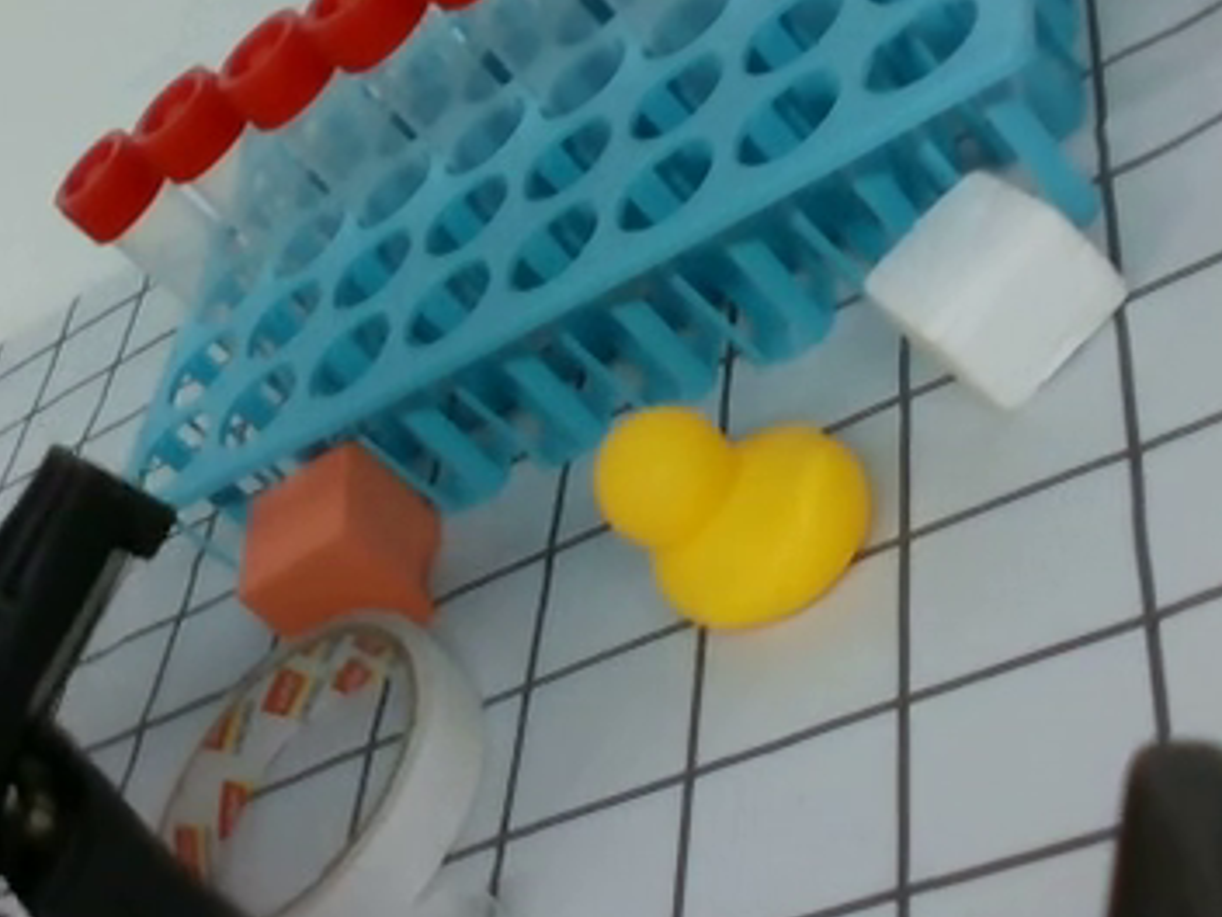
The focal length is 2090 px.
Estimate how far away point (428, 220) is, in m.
0.50
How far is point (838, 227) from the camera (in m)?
0.44
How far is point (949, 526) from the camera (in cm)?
39.0
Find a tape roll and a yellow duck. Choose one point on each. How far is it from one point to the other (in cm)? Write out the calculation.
Tape roll: at (376, 880), depth ≈ 41.6 cm
Yellow duck: at (755, 522), depth ≈ 39.3 cm
Gap across the image ≈ 10.2 cm
Depth gap = 41.6 − 39.3 = 2.3 cm
Straight-line distance = √(gap across the image² + depth gap²) = √(10.2² + 2.3²) = 10.5 cm
